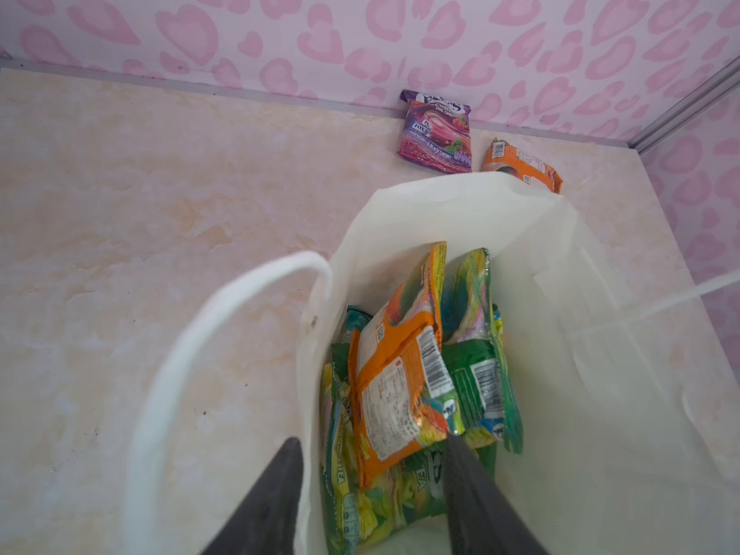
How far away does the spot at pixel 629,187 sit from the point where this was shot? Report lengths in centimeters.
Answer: 63.1 centimeters.
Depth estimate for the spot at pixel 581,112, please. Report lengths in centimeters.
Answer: 62.1 centimeters.
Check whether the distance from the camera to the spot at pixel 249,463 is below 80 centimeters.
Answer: Yes.
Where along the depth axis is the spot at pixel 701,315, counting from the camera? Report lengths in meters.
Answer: 0.561 meters.
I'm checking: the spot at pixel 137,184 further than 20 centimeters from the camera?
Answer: Yes.
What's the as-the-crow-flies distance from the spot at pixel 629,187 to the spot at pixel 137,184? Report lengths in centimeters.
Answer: 86.2 centimeters.
